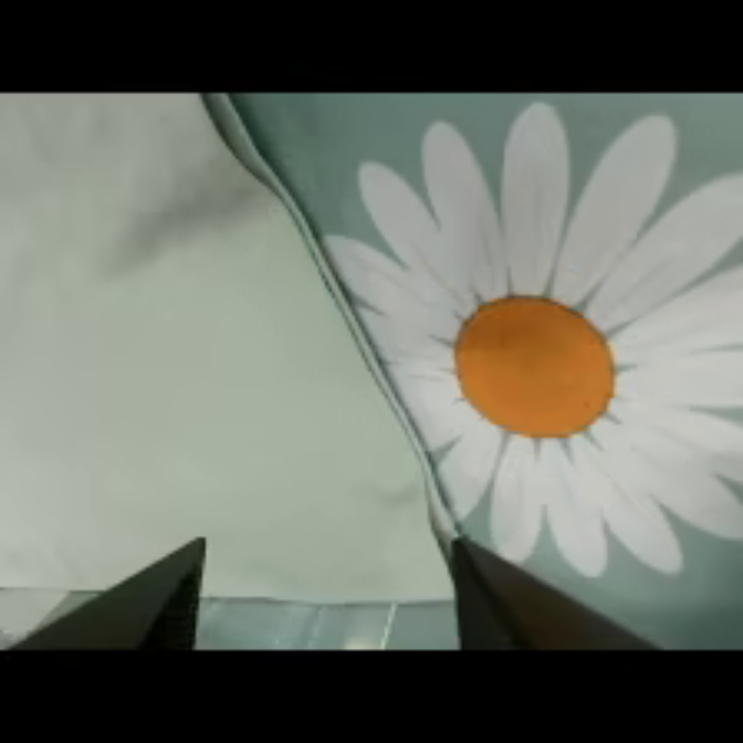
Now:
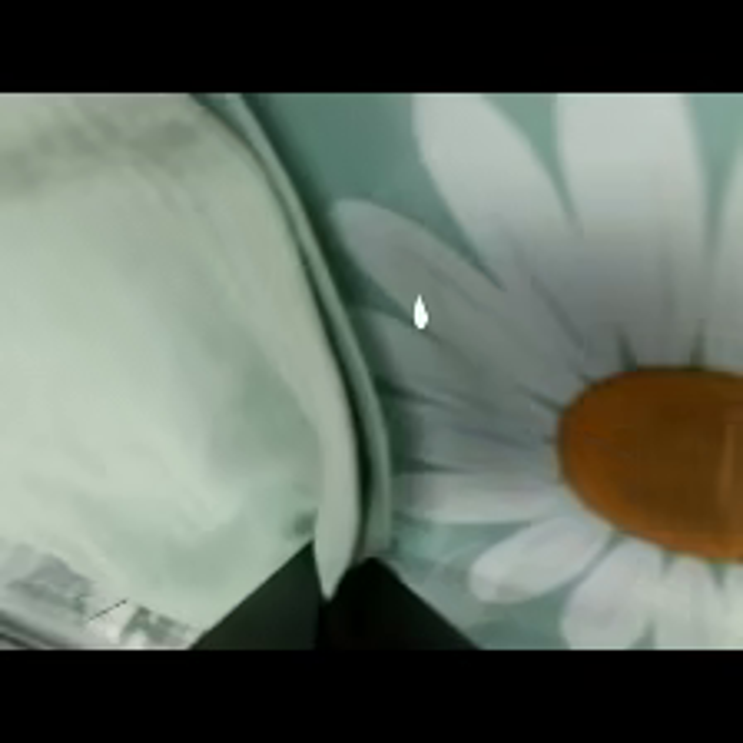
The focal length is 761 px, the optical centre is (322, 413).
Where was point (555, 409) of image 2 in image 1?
[450, 345]
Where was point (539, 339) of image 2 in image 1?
[434, 300]
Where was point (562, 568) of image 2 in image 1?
[483, 477]
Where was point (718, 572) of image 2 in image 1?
[566, 447]
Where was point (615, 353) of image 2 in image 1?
[472, 299]
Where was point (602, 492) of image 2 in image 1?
[488, 401]
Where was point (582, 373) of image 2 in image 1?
[458, 315]
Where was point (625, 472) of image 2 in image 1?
[496, 381]
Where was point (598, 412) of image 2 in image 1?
[473, 342]
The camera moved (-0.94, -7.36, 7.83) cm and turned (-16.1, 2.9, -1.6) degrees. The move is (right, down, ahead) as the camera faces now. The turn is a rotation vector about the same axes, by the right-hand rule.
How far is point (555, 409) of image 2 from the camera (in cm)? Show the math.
Same point in image 1: (450, 345)
Lens distortion: small
Corrected for the turn = (450, 345) rotated by (16.1, -2.9, 1.6) degrees = (423, 123)
Parallax in y = 123 - 409 = -286 px
Pixels from centre = 123 - 413 = -290 px
Depth = (focal length * move down - pixels from centre * move ahead) / parallax = (761 * (-7.36) - (-290) * 7.83) / (-286) = (-5600.96 - (-2270.7)) / (-286) = -3330.26 / (-286) = 11.6 cm
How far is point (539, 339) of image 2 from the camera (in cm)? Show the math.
Same point in image 1: (434, 300)
Lens distortion: small
Corrected for the turn = (434, 300) rotated by (16.1, -2.9, 1.6) degrees = (409, 70)
Parallax in y = 70 - 339 = -269 px
Pixels from centre = 70 - 413 = -343 px
Depth = (focal length * move down - pixels from centre * move ahead) / parallax = (761 * (-7.36) - (-343) * 7.83) / (-269) = (-5600.96 - (-2685.69)) / (-269) = -2915.27 / (-269) = 10.8 cm
